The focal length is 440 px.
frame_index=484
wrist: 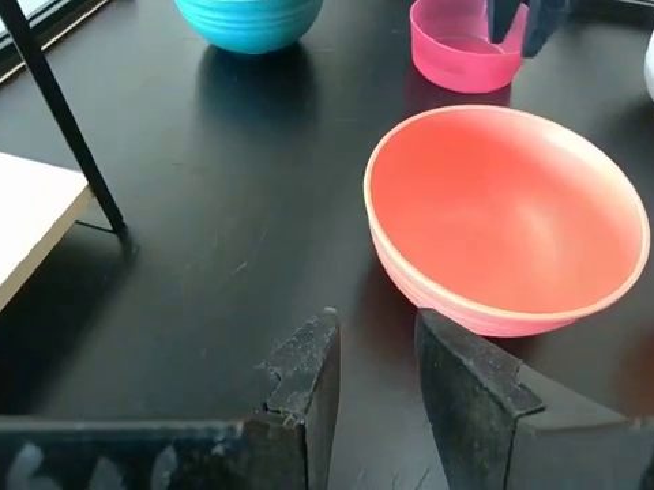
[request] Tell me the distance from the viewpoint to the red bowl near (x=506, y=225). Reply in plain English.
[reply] The red bowl near (x=506, y=225) sits 30.3 cm from the camera.
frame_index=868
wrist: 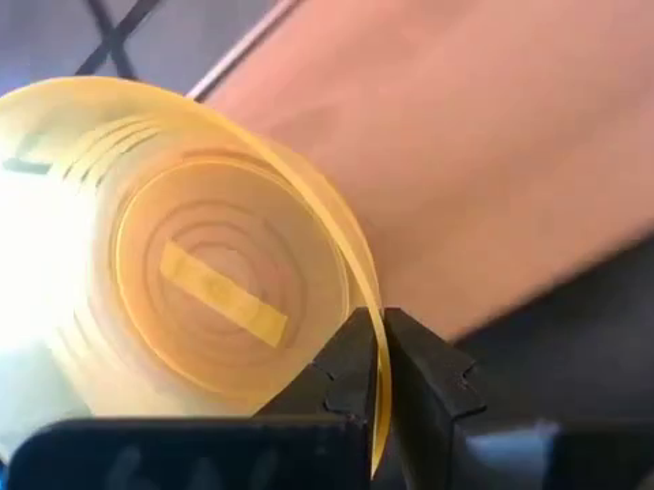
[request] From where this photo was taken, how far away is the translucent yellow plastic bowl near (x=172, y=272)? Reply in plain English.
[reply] The photo places the translucent yellow plastic bowl near (x=172, y=272) at a depth of 15.0 cm.
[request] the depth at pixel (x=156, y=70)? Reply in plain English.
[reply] The camera sees pixel (x=156, y=70) at a depth of 145.4 cm.
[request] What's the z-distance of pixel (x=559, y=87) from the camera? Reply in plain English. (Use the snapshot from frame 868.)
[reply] Pixel (x=559, y=87) sits 19.2 cm from the camera.
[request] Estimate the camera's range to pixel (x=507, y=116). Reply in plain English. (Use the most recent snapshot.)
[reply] The depth of pixel (x=507, y=116) is 20.2 cm.
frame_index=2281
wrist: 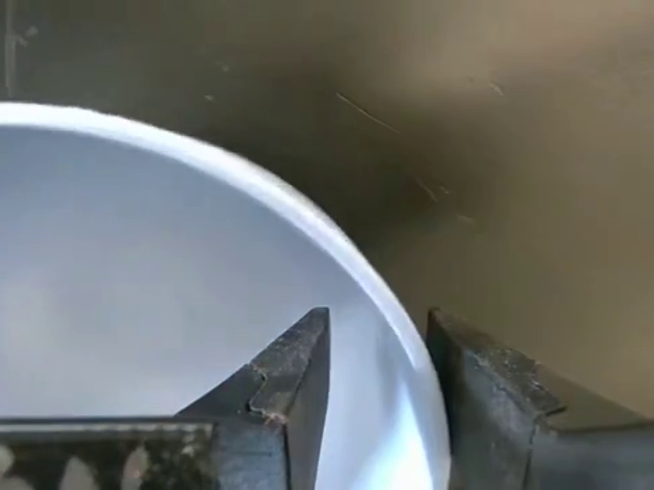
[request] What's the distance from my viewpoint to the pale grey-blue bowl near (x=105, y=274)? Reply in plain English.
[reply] The estimated depth of the pale grey-blue bowl near (x=105, y=274) from the camera is 13.1 cm.
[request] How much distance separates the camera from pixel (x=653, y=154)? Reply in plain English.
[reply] The distance from the camera to pixel (x=653, y=154) comes out to 14.6 cm.
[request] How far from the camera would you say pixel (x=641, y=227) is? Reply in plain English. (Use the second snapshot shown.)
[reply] From the lens, pixel (x=641, y=227) is about 17.9 cm away.
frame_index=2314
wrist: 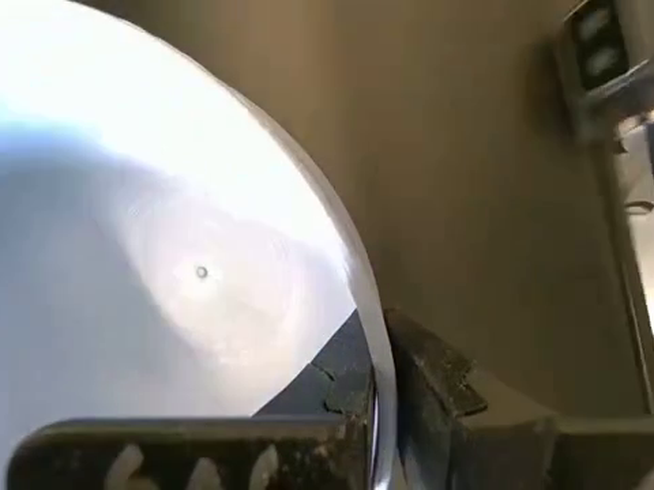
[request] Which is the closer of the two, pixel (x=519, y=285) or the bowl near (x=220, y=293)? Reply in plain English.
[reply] Comparing pixel (x=519, y=285) with the bowl near (x=220, y=293), the nearer to the camera is the bowl near (x=220, y=293).
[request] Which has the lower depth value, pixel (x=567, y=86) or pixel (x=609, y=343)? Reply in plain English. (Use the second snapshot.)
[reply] In the comparison between pixel (x=567, y=86) and pixel (x=609, y=343), the closer to the camera is pixel (x=567, y=86).
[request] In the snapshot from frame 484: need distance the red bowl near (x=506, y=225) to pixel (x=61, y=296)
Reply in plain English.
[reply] The distance of the red bowl near (x=506, y=225) from pixel (x=61, y=296) is about 29.5 cm.
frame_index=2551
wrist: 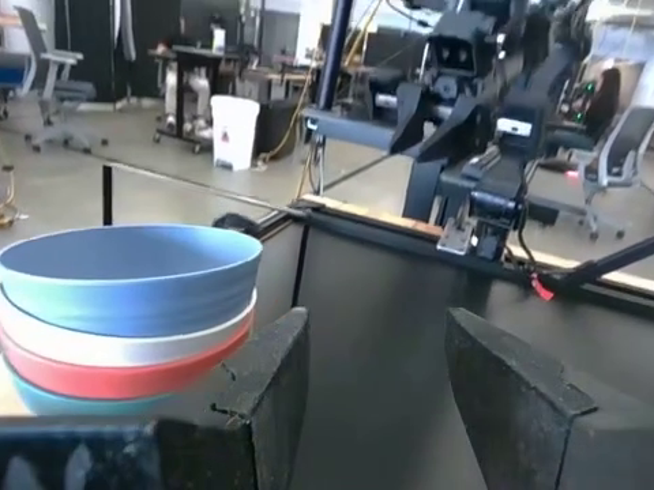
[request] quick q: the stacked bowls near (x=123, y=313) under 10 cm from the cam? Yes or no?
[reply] no
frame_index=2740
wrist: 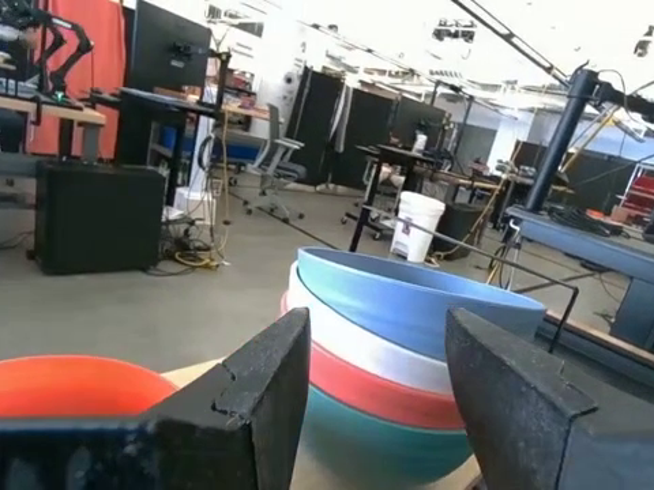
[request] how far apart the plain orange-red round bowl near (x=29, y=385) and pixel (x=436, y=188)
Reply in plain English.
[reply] Between the plain orange-red round bowl near (x=29, y=385) and pixel (x=436, y=188), the distance is 535.8 cm.
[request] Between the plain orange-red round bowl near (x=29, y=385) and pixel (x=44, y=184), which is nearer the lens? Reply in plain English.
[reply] In this photo, of pixel (x=44, y=184) and the plain orange-red round bowl near (x=29, y=385), the one closer to the camera is the plain orange-red round bowl near (x=29, y=385).
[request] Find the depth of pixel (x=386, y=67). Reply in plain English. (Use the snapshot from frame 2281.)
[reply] Pixel (x=386, y=67) sits 13.6 cm from the camera.
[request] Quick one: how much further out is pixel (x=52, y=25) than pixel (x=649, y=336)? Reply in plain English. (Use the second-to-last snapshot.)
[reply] The distance from the camera to pixel (x=52, y=25) exceeds that to pixel (x=649, y=336) by 394.3 cm.
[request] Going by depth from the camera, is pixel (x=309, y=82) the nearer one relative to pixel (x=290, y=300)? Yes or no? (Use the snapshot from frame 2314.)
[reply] no
